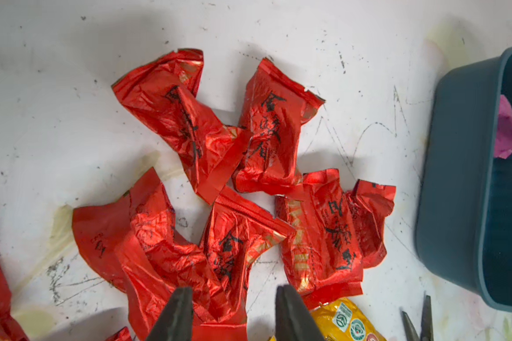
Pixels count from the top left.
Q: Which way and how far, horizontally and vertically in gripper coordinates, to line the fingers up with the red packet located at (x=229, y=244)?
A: left by 0.3 centimetres / down by 6.1 centimetres
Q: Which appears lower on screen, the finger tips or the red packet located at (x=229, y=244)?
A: the finger tips
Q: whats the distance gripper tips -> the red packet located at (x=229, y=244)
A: approximately 10.3 centimetres
